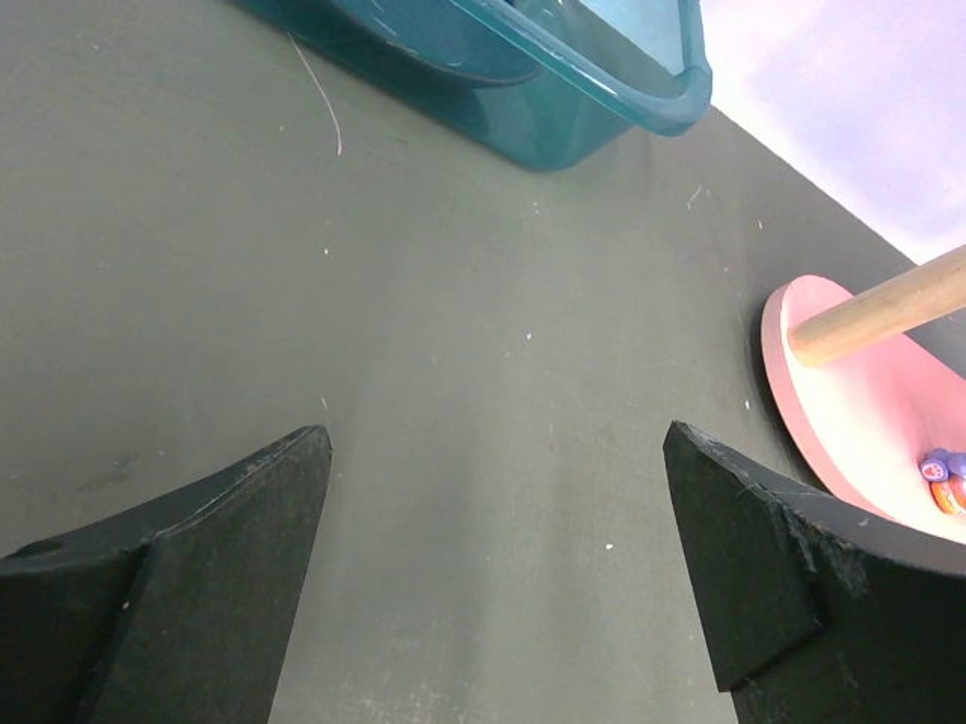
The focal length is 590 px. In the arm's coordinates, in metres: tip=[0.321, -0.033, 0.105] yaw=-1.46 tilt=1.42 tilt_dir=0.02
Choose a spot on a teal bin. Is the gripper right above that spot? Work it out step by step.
Teal bin: pixel (541, 79)
Where the gripper would land: (367, 517)
Error right in the image ≈ 0.039 m
Error up in the image ≈ 0.204 m
Image right, in the arm's axes = (cos(yaw), sin(yaw)) = (cos(-1.46), sin(-1.46)) = (0.111, -0.994)
Image up, in the arm's axes = (-sin(yaw), cos(yaw)) = (0.994, 0.111)
Move = error right · image right + error up · image up = 0.039 · (0.111, -0.994) + 0.204 · (0.994, 0.111) = (0.207, -0.016) m
New position = tip + move = (0.321, -0.033) + (0.207, -0.016) = (0.528, -0.049) m
Distance to move = √(0.207² + (-0.016)²) = 0.208 m
Lined up (within 0.02 m)? 0.208 ≥ 0.02, so no
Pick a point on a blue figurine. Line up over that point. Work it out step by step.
Blue figurine: pixel (933, 468)
Where the gripper would land: (367, 517)
Error right in the image ≈ 0.381 m
Error up in the image ≈ 0.080 m
Image right, in the arm's axes = (cos(yaw), sin(yaw)) = (cos(-1.46), sin(-1.46)) = (0.111, -0.994)
Image up, in the arm's axes = (-sin(yaw), cos(yaw)) = (0.994, 0.111)
Move = error right · image right + error up · image up = 0.381 · (0.111, -0.994) + 0.080 · (0.994, 0.111) = (0.122, -0.370) m
New position = tip + move = (0.321, -0.033) + (0.122, -0.370) = (0.443, -0.403) m
Distance to move = √(0.122² + (-0.370)²) = 0.390 m
Lined up before the move (within 0.02 m)? 0.390 ≥ 0.02, so no
